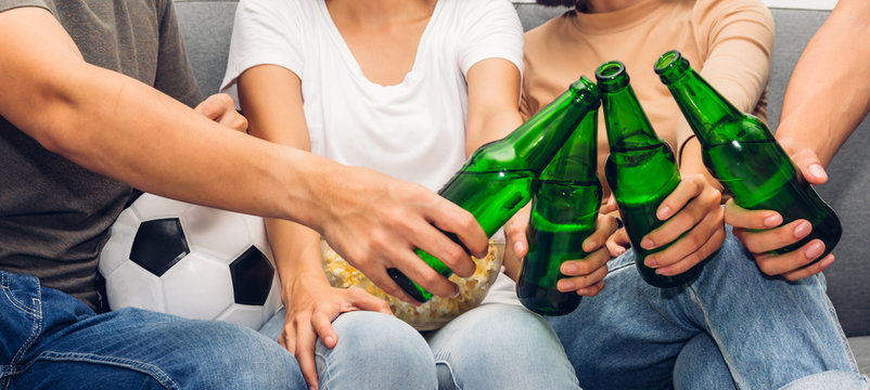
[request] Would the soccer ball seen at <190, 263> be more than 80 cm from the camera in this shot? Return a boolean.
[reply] true
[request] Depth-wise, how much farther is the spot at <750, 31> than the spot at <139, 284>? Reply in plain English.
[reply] Taking the spot at <139, 284> as the reference, the spot at <750, 31> is farther away by 17.0 cm.
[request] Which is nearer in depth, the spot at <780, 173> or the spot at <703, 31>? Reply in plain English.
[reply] Of the spot at <703, 31> and the spot at <780, 173>, the one nearer the lens is the spot at <780, 173>.
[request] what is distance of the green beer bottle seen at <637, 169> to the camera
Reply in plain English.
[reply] The camera's distance to the green beer bottle seen at <637, 169> comes out to 84.9 cm.
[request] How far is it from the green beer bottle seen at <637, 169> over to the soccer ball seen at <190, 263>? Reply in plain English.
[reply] Measured point to point, the green beer bottle seen at <637, 169> and the soccer ball seen at <190, 263> are 55.9 cm apart.
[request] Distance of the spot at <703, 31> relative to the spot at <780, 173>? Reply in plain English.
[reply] A straight line from the spot at <780, 173> to the spot at <703, 31> would be 53.9 cm long.
